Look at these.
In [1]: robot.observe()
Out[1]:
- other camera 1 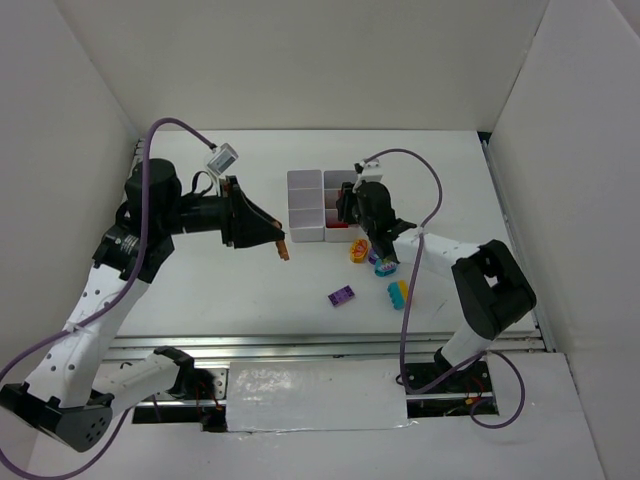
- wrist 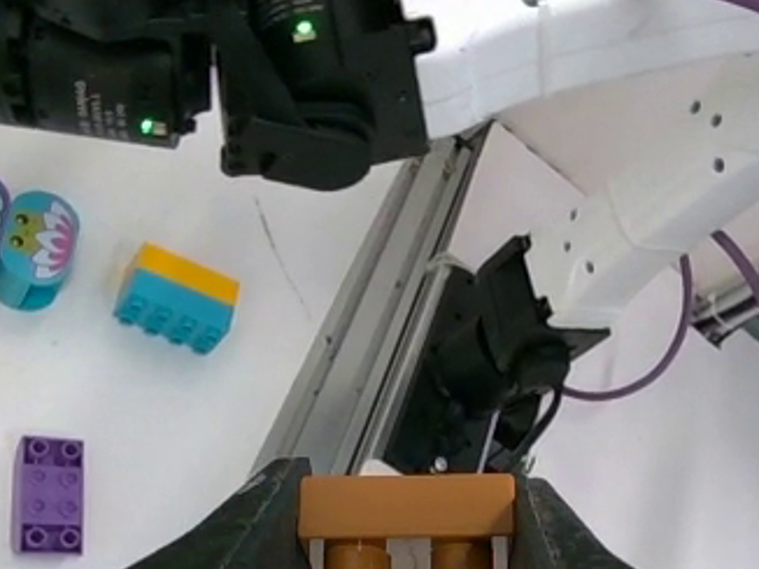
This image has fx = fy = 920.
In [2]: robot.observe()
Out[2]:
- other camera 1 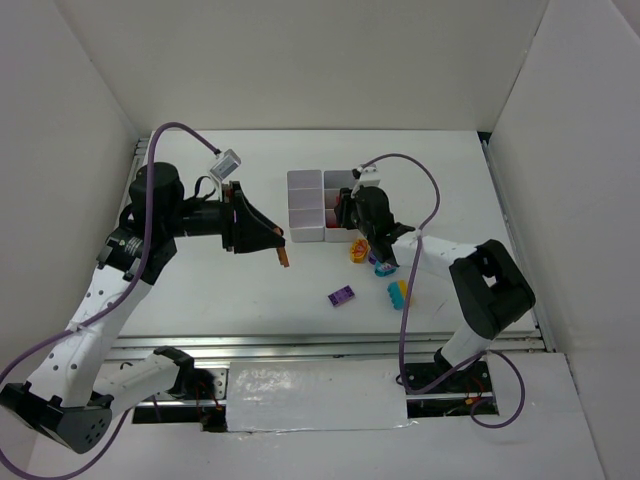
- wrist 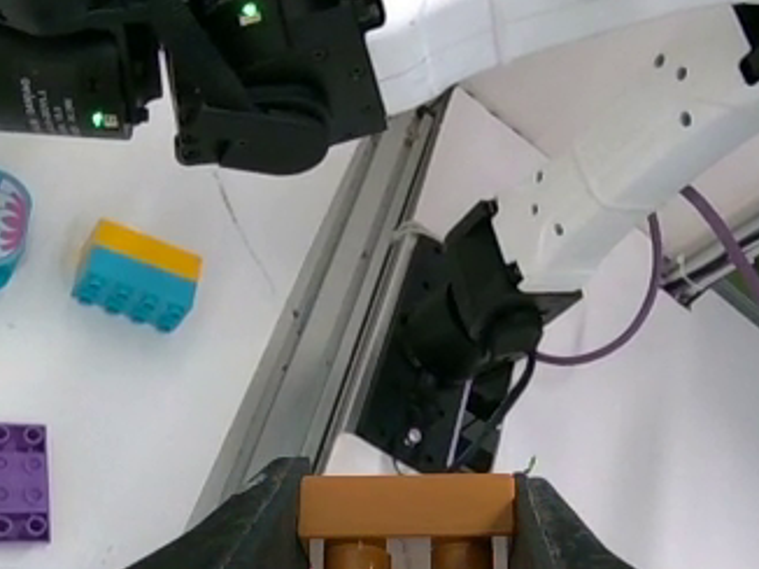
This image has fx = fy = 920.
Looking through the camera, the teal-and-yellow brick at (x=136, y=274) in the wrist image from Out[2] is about fifty-three centimetres away.
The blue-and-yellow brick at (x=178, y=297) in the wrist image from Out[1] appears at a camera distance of fifty-four centimetres.
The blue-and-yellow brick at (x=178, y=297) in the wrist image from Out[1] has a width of seven centimetres.
